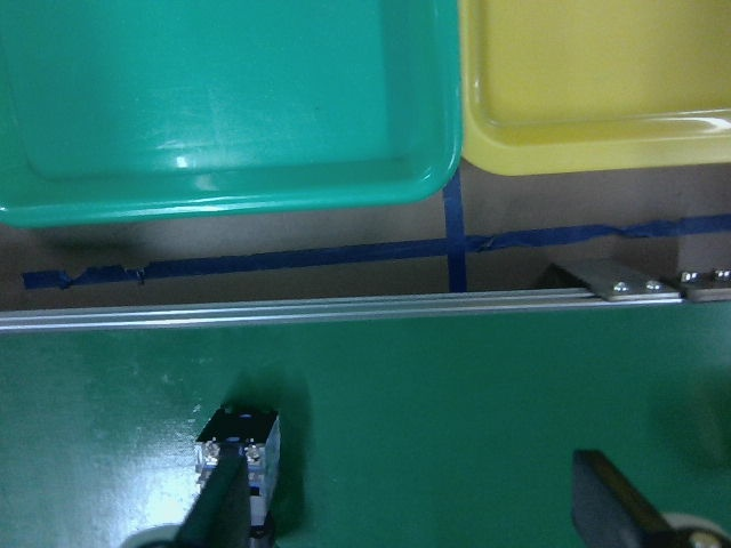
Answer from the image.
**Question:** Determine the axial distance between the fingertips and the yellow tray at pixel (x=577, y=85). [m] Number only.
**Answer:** 0.129

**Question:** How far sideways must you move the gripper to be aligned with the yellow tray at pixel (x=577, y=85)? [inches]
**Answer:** right by 3.7

